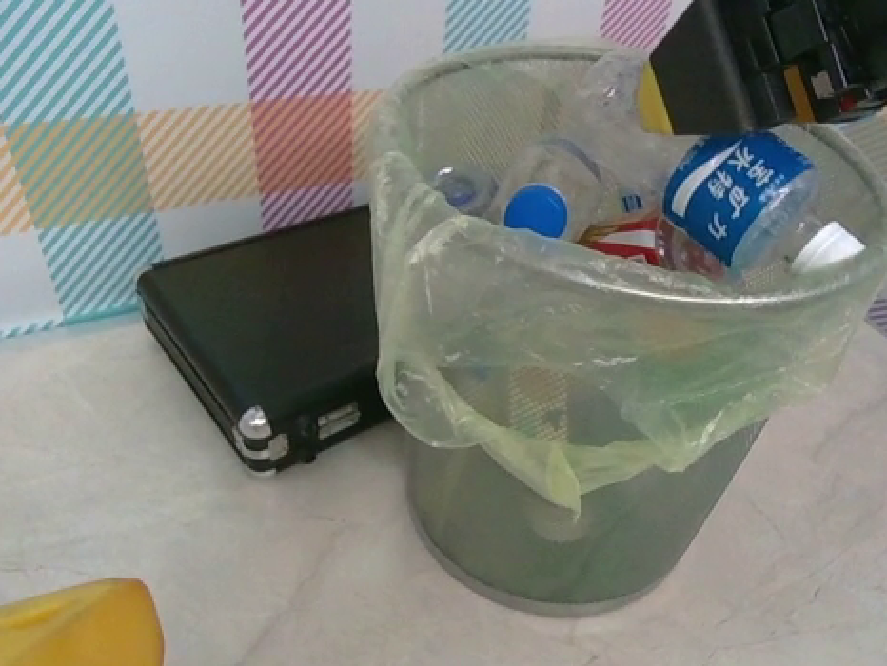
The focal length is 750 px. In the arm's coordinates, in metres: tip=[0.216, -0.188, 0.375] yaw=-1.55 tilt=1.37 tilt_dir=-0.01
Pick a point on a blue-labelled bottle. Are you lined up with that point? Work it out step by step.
Blue-labelled bottle: at (743, 202)
Spot straight below the gripper: below the image
Gap right in the image ≈ 0.110 m
Gap up in the image ≈ 0.256 m
Image right, in the arm's axes = (cos(yaw), sin(yaw)) = (cos(-1.55), sin(-1.55)) = (0.021, -1.000)
Image up, in the arm's axes = (-sin(yaw), cos(yaw)) = (1.000, 0.021)
Move = gap right × image right + gap up × image up = 0.110 × (0.021, -1.000) + 0.256 × (1.000, 0.021) = (0.258, -0.105) m
Target = tip + move = (0.216, -0.188) + (0.258, -0.105) = (0.474, -0.293) m
Distance to move = √(0.258² + (-0.105)²) = 0.279 m
Lined up (within 0.02 m)? 0.279 ≥ 0.02, so no
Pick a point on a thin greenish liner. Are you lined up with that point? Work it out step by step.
Thin greenish liner: at (499, 392)
Spot straight below the gripper: below the image
Gap right in the image ≈ 0.009 m
Gap up in the image ≈ 0.183 m
Image right, in the arm's axes = (cos(yaw), sin(yaw)) = (cos(-1.55), sin(-1.55)) = (0.021, -1.000)
Image up, in the arm's axes = (-sin(yaw), cos(yaw)) = (1.000, 0.021)
Move = gap right × image right + gap up × image up = 0.009 × (0.021, -1.000) + 0.183 × (1.000, 0.021) = (0.183, -0.005) m
Target = tip + move = (0.216, -0.188) + (0.183, -0.005) = (0.399, -0.193) m
Distance to move = √(0.183² + (-0.005)²) = 0.183 m
Lined up (within 0.02 m)? 0.183 ≥ 0.02, so no
